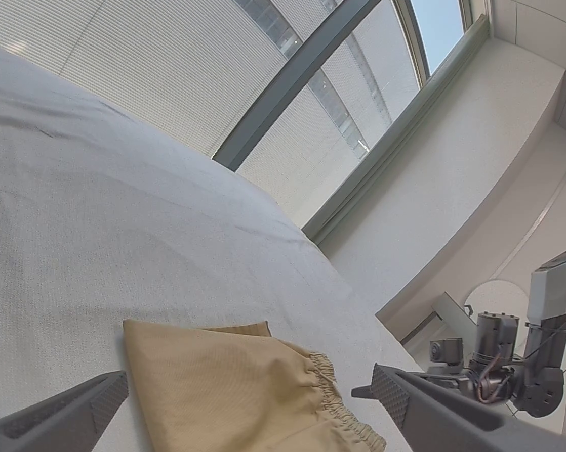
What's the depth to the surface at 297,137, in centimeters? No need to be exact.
168 centimeters

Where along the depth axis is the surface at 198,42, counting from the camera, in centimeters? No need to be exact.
103 centimeters

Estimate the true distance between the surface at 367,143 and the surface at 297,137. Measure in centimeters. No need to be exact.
76 centimeters

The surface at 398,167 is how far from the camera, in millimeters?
2014 millimeters

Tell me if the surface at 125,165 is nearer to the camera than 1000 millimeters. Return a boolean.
true

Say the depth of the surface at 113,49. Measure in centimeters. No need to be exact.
82 centimeters

